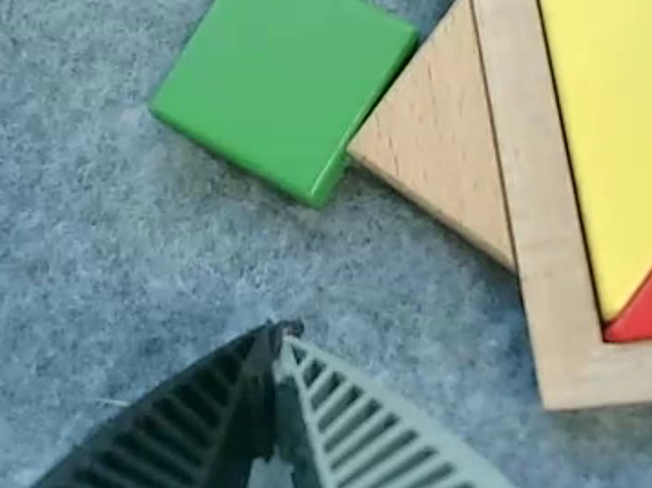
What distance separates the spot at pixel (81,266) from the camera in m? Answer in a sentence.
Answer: I'd estimate 0.159 m.
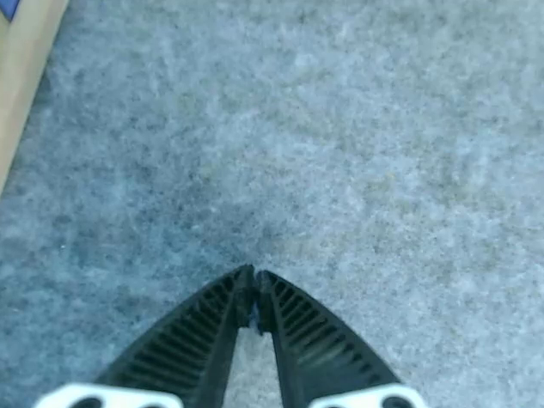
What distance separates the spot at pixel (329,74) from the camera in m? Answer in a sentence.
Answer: I'd estimate 0.142 m.
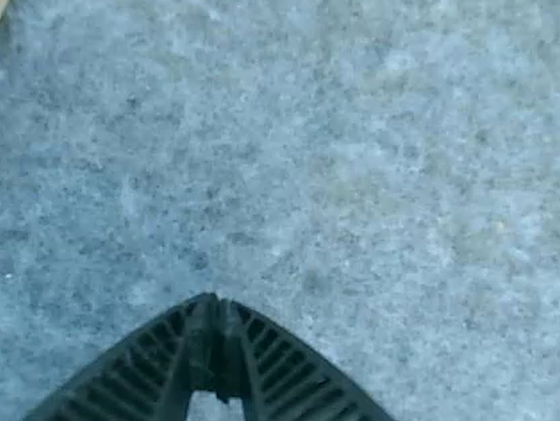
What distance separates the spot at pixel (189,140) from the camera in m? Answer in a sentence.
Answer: I'd estimate 0.139 m.
